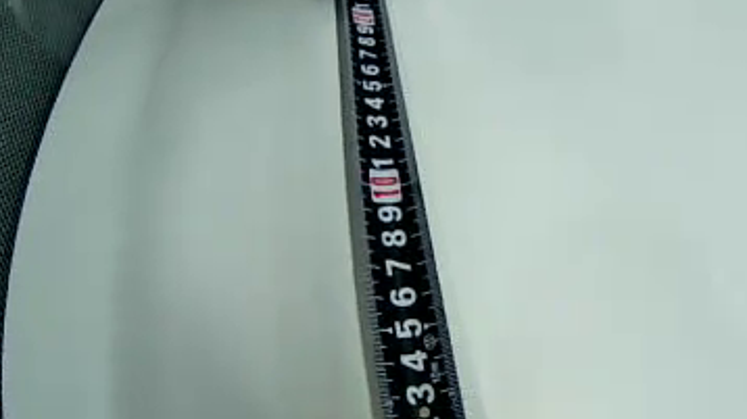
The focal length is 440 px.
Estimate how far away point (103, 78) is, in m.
0.196
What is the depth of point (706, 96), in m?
0.187
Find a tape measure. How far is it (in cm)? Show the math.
Position in the image: (405, 338)
Endpoints: (354, 250), (428, 235)
Span in pixels = √((428 − 354)² + (250 − 235)²) = 76 px
Actual span ≈ 2.5 cm
Distance from the camera = focal length × actual span ÷ span in pixels = 440 × 2.5 ÷ 76 = 14.5 cm
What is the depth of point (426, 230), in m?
0.149
